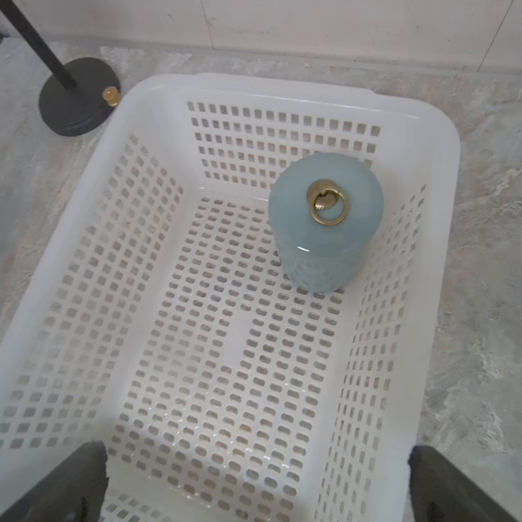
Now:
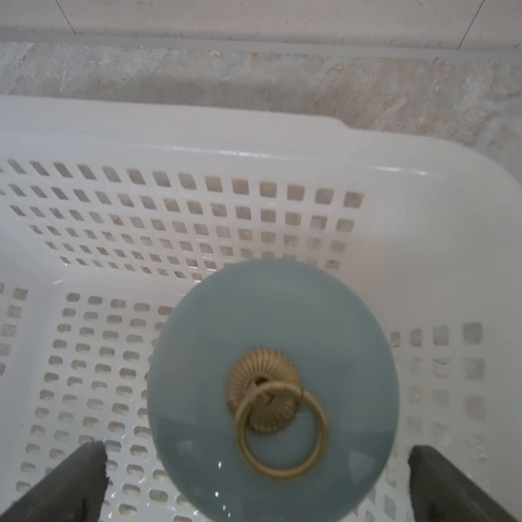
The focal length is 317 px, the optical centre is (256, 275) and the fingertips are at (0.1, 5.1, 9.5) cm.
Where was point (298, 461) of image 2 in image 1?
[335, 218]
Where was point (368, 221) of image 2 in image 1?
[382, 144]
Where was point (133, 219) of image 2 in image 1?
[259, 143]
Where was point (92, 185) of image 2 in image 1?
[245, 120]
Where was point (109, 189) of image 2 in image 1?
[253, 123]
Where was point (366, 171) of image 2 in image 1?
[381, 113]
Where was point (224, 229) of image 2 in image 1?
[306, 150]
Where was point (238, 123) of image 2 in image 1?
[324, 90]
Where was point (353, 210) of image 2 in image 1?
[375, 137]
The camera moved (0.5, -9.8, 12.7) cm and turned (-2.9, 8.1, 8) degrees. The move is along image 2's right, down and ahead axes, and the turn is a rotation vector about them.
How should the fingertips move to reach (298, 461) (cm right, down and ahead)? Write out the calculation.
Same point in image 1: (335, 218)
Lens distortion: small
Without the rotation = (335, 218) rotated by (2.9, -8.1, -8) degrees = (280, 196)
Disparity in y = 196 - 461 = -265 px
Pixels from centre = 196 - 275 = -79 px
Depth = (focal length × move down - pixels from centre × move ahead) / disparity = (317 × (-9.8) - (-79) × 12.7) / (-265) = (-3106.6 - (-1003.3)) / (-265) = -2103.3 / (-265) = 7.9 cm
Right of the camera ≈ 1.1 cm
Down from the camera ≈ 4.4 cm
Offset = (right, down, depth) - fingertips = (1.1, 4.4, 7.9) - (0.1, 5.1, 9.5) = (1.0, -0.7, -1.6) cm
Would the fingertips close on that exact spot? maybe
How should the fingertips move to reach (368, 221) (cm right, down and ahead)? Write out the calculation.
Same point in image 1: (382, 144)
Lens distortion: small, but non-square pixels can throw off triangulation
Depth by eye ≈ 12.1 cm
Right of the camera ≈ 4.3 cm
Down from the camera ≈ -1.9 cm
Offset = (right, down, depth) - fingertips = (4.3, -1.9, 12.1) - (0.1, 5.1, 9.5) = (4.2, -7.0, 2.6) cm
Would the fingertips close on that exact spot? no
